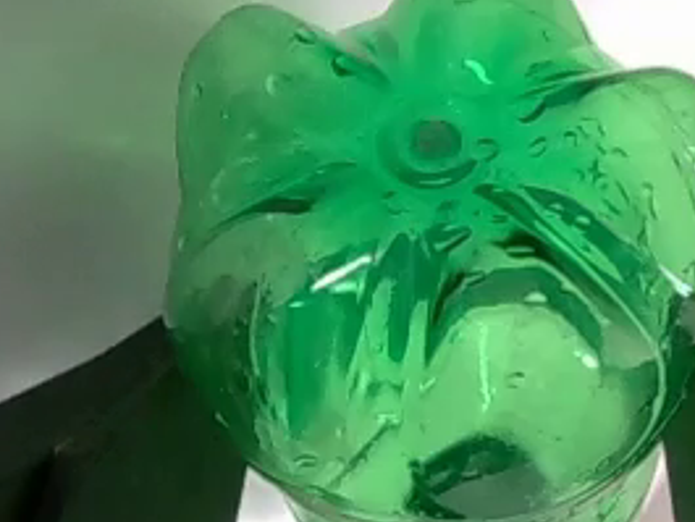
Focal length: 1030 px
### What depth would a depth sensor at the camera report for pixel <431, 250>? Use cm. Digits only.
8.9

### pixel <195, 520> vs pixel <35, 145>, which is further away
pixel <35, 145>

### dist pixel <195, 520> to pixel <478, 507>? Use cm. Digits only.
2.6

